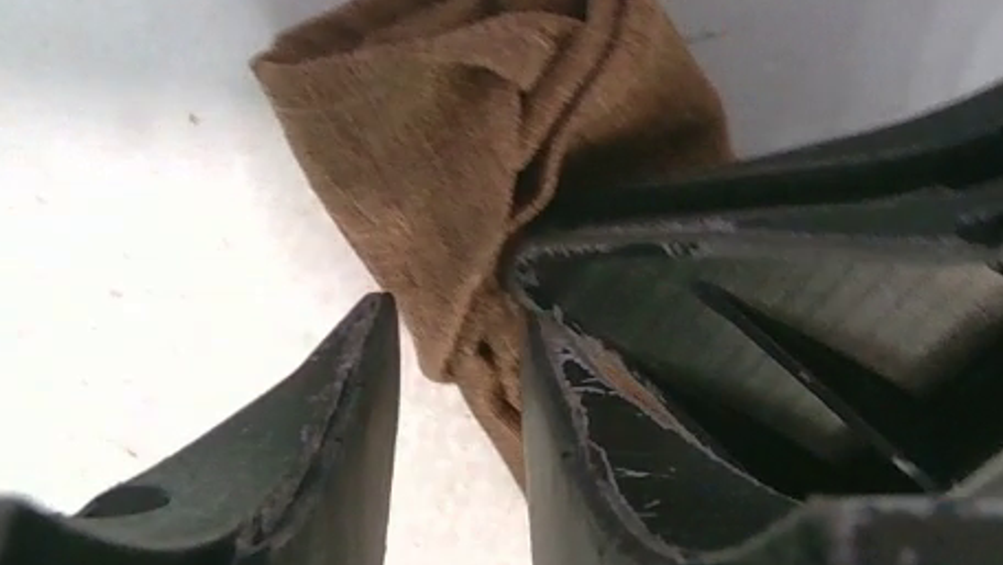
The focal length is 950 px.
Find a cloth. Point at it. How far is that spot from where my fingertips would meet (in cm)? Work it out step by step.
Where the fingertips would meet: pixel (452, 332), depth: about 14.9 cm
Cloth: pixel (500, 84), depth: about 15.8 cm
Ahead = object depth - fingertip depth = 15.8 - 14.9 = 0.9 cm
Right of the fingertips: about 0.8 cm
Down from the fingertips: about -4.0 cm
Total distance = sqrt(ahead^2 + right^2 + down^2) = sqrt(0.9^2 + 0.8^2 + (-4.0)^2) = 4.2 cm
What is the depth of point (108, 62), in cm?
16.5
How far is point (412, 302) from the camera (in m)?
0.17
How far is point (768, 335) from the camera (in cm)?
16.0
